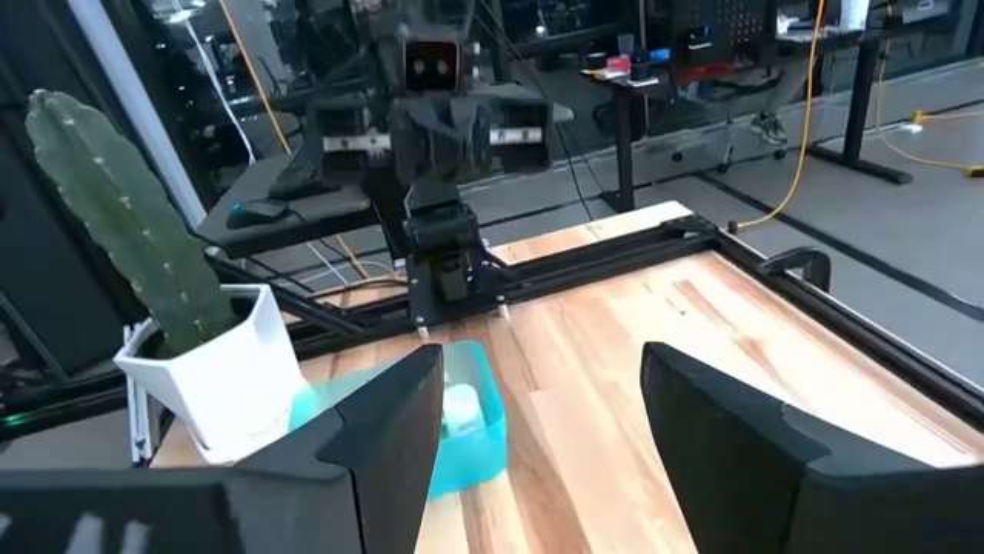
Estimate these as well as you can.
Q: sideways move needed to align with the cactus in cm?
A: 32.9 cm to the left, approximately.
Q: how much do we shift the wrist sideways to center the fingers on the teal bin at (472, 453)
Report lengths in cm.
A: Approximately 3.5 cm to the left.
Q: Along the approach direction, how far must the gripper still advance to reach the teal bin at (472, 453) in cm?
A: Roughly 23.2 cm.
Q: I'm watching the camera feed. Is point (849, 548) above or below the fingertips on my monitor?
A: In the camera image, point (849, 548) is below the fingertips.
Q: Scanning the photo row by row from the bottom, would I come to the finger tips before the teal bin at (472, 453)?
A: No.
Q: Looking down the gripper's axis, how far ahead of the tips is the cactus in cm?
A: That'd be 30.4 cm.
